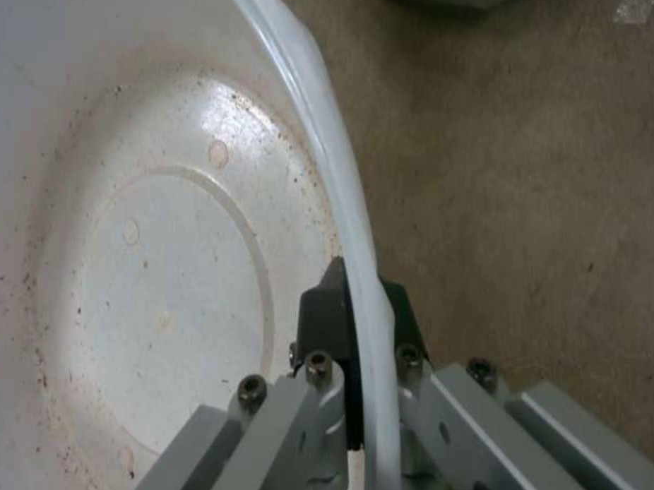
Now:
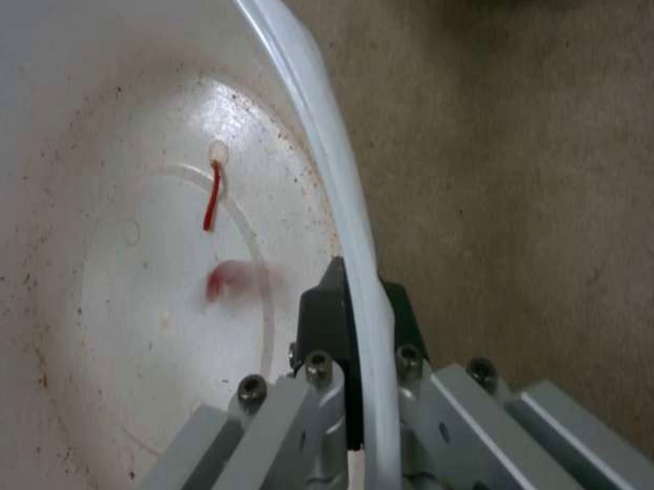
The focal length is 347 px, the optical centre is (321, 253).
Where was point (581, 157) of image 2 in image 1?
[523, 177]
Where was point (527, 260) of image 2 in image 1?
[476, 274]
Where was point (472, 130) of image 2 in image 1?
[425, 149]
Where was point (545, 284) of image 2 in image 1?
[493, 296]
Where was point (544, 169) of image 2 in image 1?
[490, 187]
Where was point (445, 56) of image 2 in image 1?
[398, 76]
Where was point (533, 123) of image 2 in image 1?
[480, 143]
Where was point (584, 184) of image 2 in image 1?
[526, 203]
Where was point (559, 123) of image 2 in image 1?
[503, 144]
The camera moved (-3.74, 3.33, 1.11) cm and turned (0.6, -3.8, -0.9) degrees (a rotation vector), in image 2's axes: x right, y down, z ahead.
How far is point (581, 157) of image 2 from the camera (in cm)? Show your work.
Same point in image 1: (523, 177)
Lens distortion: small, but non-square pixels can throw off triangulation
Estimated depth ≈ 59.6 cm
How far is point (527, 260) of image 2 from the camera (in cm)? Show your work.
Same point in image 1: (476, 274)
Lens distortion: small
With the camera's turn undone = (476, 274) rotated by (-0.6, 3.8, 0.9) degrees = (504, 281)
Parallax in x = 504 - 527 = -23 px
Pixels from centre = 504 - 321 = 183 px
Depth = (focal length × move right - pixels from centre × move ahead) / parallax = (347 × (-3.74) - 183 × 1.11) / (-23) = (-1297.78 - 203.13) / (-23) = -1500.91 / (-23) = 65.3 cm
